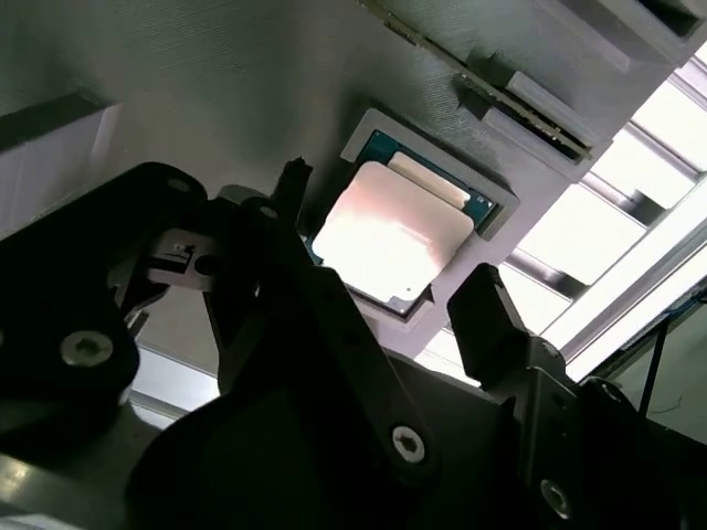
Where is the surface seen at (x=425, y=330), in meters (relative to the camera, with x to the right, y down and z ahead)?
(0.031, 0.029, 0.182)

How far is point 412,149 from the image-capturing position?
0.437 ft

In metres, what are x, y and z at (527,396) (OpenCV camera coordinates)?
(0.037, 0.029, 0.092)

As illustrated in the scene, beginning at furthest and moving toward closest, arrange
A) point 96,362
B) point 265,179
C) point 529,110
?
point 265,179
point 529,110
point 96,362

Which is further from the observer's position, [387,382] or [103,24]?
[103,24]

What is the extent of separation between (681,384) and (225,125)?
1.428m

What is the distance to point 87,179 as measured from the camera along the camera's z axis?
147mm

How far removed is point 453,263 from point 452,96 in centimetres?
6.0

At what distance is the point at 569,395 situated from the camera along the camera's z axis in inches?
3.96

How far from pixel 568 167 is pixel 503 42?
4.1 centimetres

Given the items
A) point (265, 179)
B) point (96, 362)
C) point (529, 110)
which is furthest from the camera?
point (265, 179)

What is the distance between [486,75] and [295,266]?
0.274ft

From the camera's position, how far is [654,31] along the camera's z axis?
10.4cm

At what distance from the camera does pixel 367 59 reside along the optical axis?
129mm

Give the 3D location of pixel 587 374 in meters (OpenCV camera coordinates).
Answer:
(0.110, 0.053, 0.202)

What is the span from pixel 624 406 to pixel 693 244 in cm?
10.0

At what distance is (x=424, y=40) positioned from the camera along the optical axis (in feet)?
0.386

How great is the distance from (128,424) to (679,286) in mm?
201

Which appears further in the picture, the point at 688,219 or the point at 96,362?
the point at 688,219

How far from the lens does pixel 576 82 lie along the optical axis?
0.131 m

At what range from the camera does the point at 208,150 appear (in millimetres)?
144

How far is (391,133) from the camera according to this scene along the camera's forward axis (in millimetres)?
130

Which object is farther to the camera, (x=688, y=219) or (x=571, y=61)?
(x=688, y=219)
